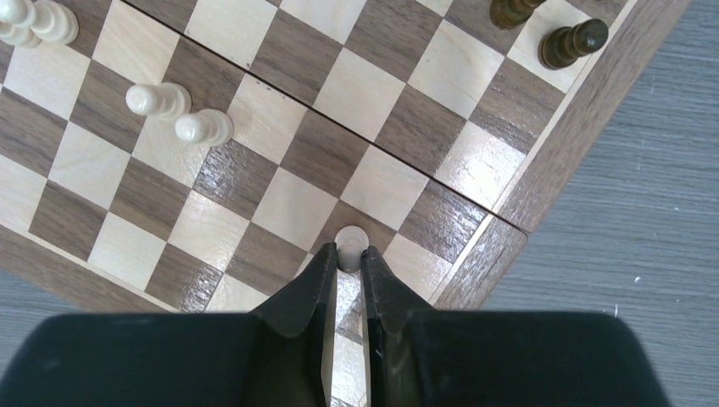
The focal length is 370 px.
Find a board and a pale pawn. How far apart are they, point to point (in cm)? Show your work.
Board: at (395, 103), depth ≈ 15.7 cm
Pale pawn: at (163, 101), depth ≈ 13.9 cm
Gap across the image ≈ 9.1 cm
Depth gap = 15.7 - 13.9 = 1.8 cm
Distance = sqrt(gap across the image^2 + depth gap^2) = sqrt(9.1^2 + 1.8^2) = 9.3 cm
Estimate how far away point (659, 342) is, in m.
0.206
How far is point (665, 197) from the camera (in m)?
0.188
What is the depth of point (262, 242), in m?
0.172
